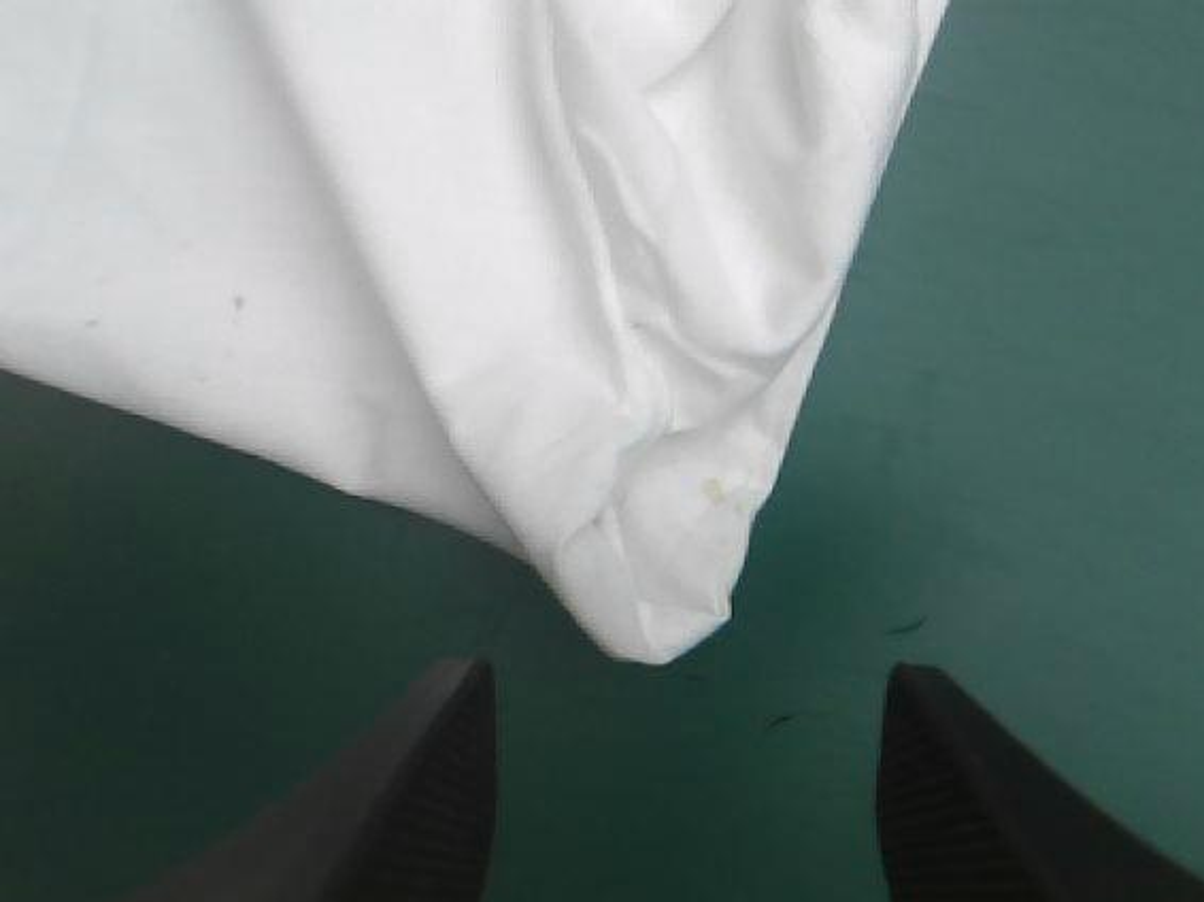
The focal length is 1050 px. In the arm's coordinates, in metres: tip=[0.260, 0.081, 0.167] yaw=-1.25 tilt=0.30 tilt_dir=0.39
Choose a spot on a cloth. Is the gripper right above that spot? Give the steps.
Cloth: pixel (490, 264)
Spot straight below the gripper: (692, 612)
Error right in the picture ≈ -0.040 m
Error up in the picture ≈ 0.064 m
Picture right, in the arm's axes = (cos(yaw), sin(yaw)) = (cos(-1.25), sin(-1.25)) = (0.315, -0.949)
Picture up, in the arm's axes = (-sin(yaw), cos(yaw)) = (0.949, 0.315)
Move = error right × picture right + error up × picture up = -0.040 × (0.315, -0.949) + 0.064 × (0.949, 0.315) = (0.048, 0.058) m
Target = tip + move = (0.260, 0.081) + (0.048, 0.058) = (0.308, 0.139) m
Distance to move = √(0.048² + 0.058²) = 0.075 m
Lined up (within 0.02 m)? 0.075 ≥ 0.02, so no
